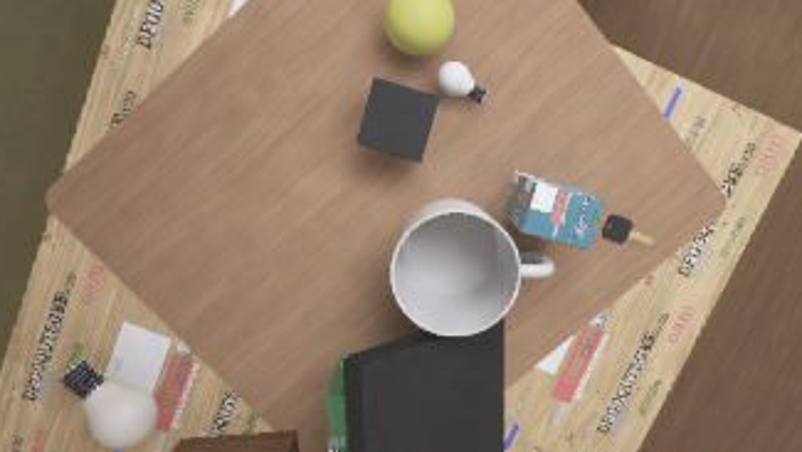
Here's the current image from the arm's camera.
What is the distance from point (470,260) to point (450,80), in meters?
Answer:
0.142 m
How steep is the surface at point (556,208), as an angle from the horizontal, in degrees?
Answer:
0°
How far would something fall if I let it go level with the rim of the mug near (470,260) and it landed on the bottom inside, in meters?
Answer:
0.078 m
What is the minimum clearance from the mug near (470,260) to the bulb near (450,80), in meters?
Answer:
0.074 m
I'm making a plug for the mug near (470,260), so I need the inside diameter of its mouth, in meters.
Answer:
0.084 m
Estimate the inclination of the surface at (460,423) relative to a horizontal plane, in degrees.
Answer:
42°
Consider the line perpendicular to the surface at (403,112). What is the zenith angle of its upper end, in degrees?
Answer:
0°
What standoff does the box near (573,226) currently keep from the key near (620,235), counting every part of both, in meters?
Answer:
0.035 m
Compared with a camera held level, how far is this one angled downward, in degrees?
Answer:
80°
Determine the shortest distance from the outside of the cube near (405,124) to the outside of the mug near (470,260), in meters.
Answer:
0.033 m
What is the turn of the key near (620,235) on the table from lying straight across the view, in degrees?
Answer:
20°
